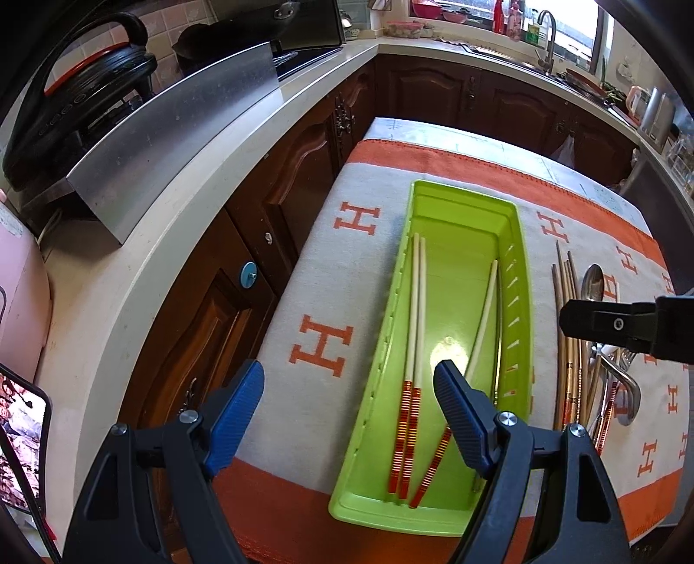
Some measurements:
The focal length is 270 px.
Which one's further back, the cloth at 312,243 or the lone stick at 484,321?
It's the cloth.

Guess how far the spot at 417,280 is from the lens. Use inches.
Looks like 9.4 inches.

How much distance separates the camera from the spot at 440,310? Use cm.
Close to 22.6 centimeters.

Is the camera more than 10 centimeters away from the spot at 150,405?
yes

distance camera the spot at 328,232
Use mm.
Maybe 280 millimeters.

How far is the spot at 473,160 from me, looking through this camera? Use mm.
Looks like 337 millimeters.

